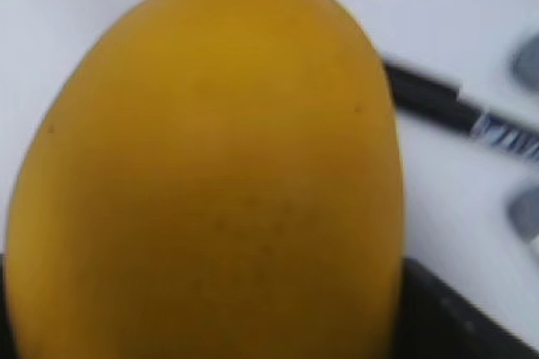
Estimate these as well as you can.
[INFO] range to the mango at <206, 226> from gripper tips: 4 cm
